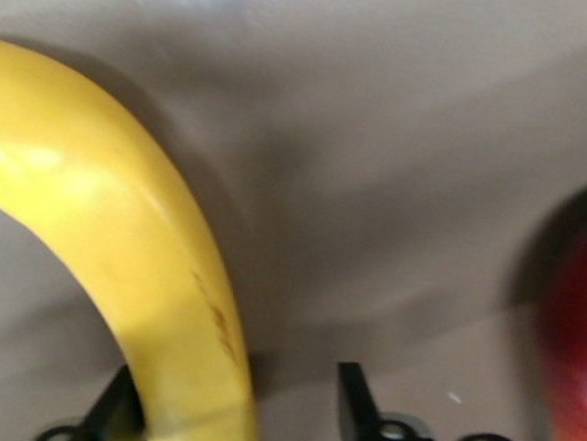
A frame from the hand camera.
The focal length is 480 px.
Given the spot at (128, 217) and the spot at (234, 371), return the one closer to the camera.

spot at (128, 217)

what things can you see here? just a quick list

banana, red rounded object, black gripper fingers, tiny white speck

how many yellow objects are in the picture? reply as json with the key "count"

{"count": 1}

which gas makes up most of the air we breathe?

nitrogen

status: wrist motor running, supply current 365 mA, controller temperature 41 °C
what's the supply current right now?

the supply current is 365 mA.

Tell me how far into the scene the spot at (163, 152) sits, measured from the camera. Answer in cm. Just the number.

13.4

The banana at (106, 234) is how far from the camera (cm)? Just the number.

11.6

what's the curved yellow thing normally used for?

eating

